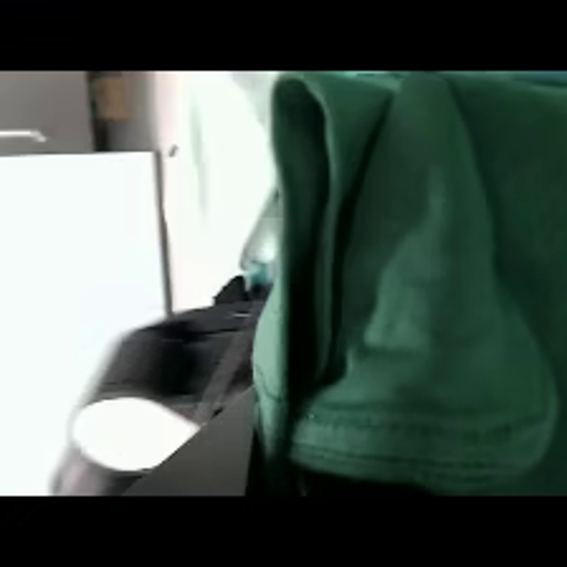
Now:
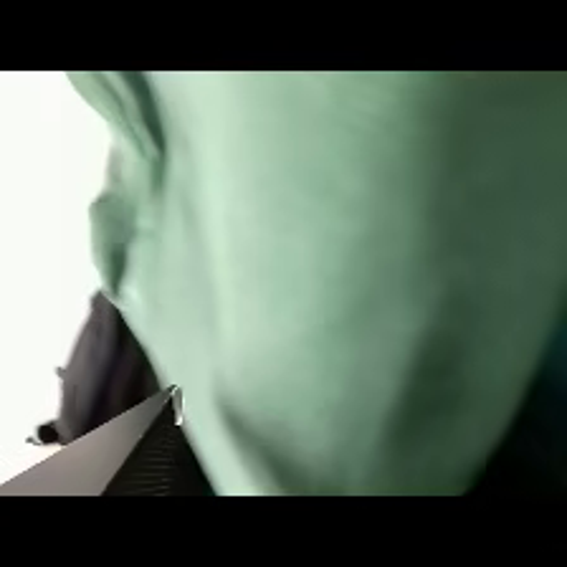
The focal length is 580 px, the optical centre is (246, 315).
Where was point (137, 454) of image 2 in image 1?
on the gripper
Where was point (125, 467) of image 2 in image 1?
on the gripper
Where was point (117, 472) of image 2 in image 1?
on the gripper
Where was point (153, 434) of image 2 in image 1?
on the gripper
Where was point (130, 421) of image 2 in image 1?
on the gripper
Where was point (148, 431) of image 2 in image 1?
on the gripper
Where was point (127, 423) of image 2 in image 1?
on the gripper
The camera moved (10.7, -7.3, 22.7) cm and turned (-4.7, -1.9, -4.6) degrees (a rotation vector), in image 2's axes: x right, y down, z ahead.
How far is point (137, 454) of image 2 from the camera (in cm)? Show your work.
In image 1: it moves with the camera, so can't triangulate
Estimated depth ≈ 13.2 cm
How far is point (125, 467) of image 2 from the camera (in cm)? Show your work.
In image 1: it moves with the camera, so can't triangulate
Estimated depth ≈ 12.5 cm
